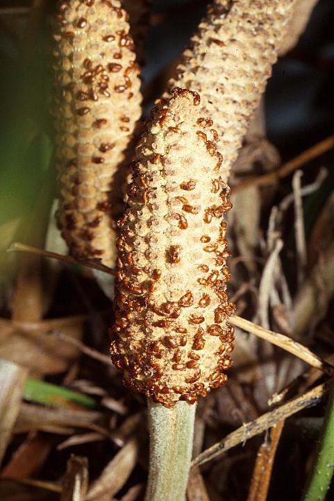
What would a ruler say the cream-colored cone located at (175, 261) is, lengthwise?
2.8in
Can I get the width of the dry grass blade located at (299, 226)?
0.1in
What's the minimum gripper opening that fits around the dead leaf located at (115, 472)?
0.3in
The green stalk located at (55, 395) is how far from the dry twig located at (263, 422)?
3.1in
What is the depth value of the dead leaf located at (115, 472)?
9.7in
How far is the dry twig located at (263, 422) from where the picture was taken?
8.8in
